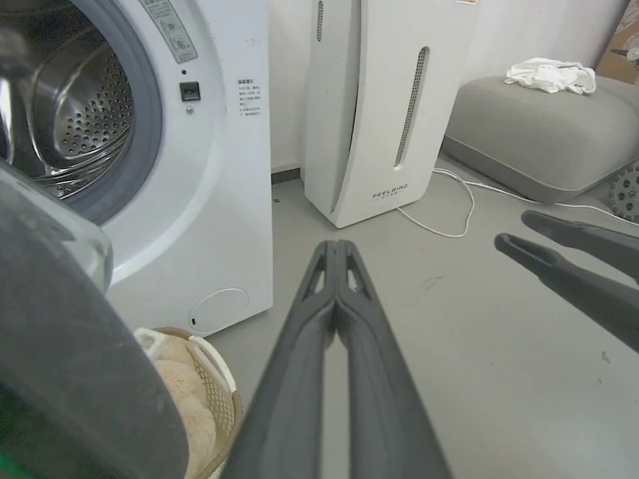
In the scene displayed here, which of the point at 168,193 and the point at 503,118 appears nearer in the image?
the point at 168,193

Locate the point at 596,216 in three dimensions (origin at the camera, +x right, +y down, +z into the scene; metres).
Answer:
(1.039, -0.085, 1.124)

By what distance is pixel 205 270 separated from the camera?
558mm

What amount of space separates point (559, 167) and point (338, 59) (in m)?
0.904

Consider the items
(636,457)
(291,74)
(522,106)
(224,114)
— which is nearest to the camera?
(224,114)

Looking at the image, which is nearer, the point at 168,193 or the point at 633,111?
the point at 168,193

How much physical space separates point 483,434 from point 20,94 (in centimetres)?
103.9

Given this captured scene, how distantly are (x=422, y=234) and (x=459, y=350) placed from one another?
399 millimetres

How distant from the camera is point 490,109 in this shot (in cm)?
121.0

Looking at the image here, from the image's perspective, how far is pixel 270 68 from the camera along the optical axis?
90.8cm

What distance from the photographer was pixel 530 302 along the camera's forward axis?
2.628ft

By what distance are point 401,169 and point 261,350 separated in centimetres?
63.0

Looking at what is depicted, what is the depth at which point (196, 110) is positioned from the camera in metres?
0.419

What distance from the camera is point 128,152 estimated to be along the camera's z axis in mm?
414

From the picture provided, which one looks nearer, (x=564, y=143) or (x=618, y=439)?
(x=618, y=439)

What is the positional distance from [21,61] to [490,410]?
105.9cm

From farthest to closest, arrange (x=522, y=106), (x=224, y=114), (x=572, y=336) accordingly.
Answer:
(x=522, y=106), (x=572, y=336), (x=224, y=114)

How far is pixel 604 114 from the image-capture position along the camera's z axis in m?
1.021

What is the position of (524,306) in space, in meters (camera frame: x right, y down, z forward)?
(0.519, 0.172, 0.790)

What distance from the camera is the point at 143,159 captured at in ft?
1.378

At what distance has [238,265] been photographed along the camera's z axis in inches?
23.34

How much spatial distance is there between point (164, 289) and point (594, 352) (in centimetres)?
90.6

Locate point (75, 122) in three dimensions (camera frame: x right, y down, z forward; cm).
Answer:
(-49.7, -23.9, 67.1)
